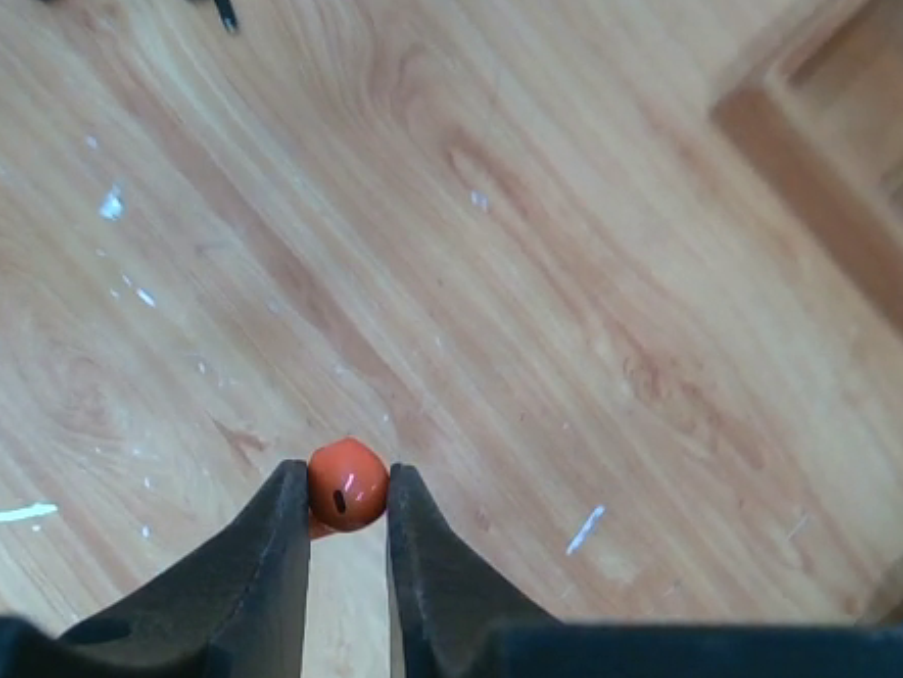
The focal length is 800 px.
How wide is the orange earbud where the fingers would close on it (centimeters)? roughly 1.4 centimeters
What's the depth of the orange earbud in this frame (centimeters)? About 13.9 centimeters.
